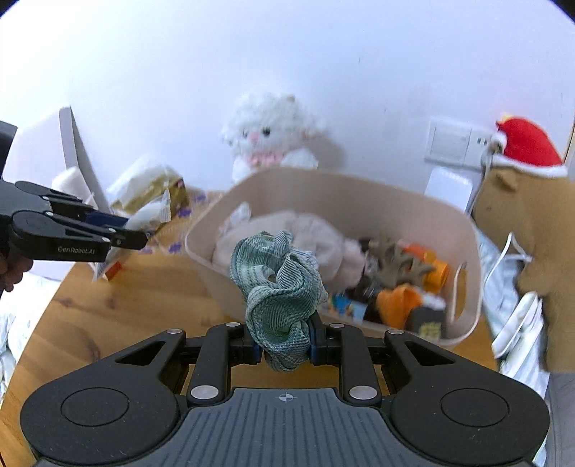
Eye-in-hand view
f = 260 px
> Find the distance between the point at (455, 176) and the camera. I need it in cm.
About 32.3cm.
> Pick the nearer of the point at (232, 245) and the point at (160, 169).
The point at (232, 245).
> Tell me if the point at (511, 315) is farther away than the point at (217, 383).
Yes.
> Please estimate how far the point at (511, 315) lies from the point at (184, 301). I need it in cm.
About 49.5cm.
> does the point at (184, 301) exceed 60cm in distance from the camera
No.
